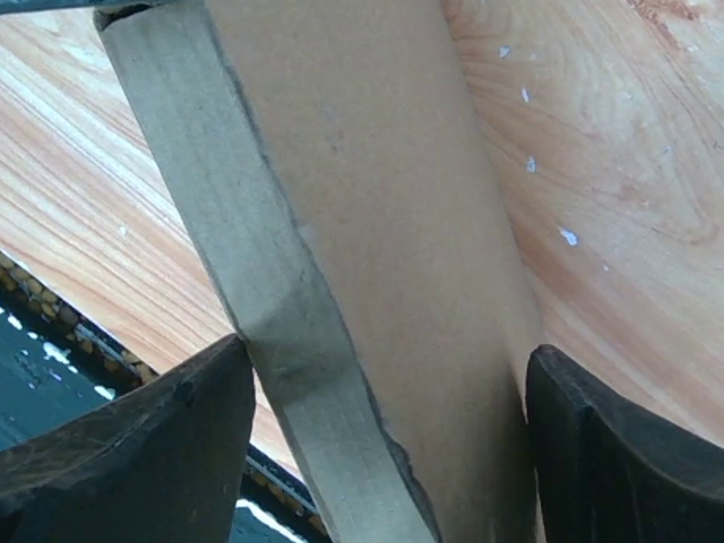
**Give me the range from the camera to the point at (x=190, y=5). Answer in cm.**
About 9.4 cm

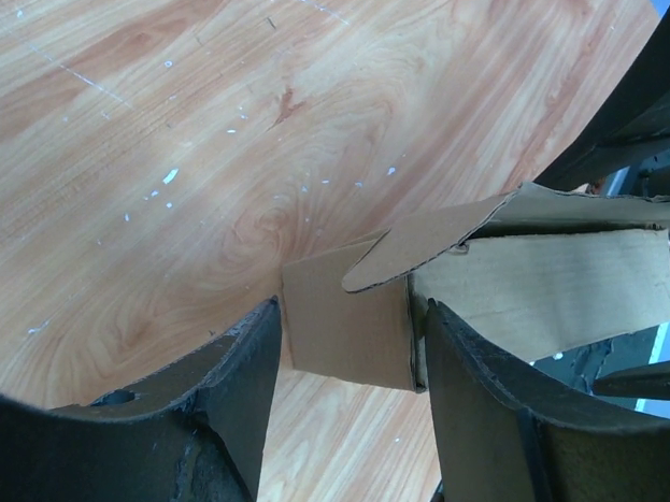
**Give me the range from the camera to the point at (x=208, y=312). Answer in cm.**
About 20.6 cm

